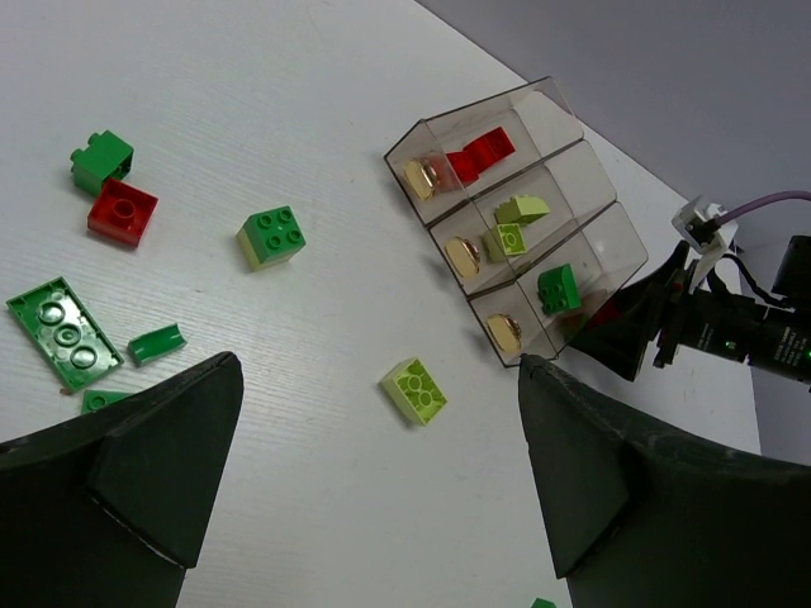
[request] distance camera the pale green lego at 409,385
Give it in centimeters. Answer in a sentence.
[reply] The pale green lego at 409,385 appears at a camera distance of 41.0 cm.
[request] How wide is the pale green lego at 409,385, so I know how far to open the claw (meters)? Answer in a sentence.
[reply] The width across the pale green lego at 409,385 works out to 0.037 m.
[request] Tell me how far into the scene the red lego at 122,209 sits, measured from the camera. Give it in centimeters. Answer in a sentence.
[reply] In this image, the depth of the red lego at 122,209 is roughly 32.2 cm.
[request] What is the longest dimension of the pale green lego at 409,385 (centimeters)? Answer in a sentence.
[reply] Taking its longest dimension, the pale green lego at 409,385 measures about 5.3 cm.
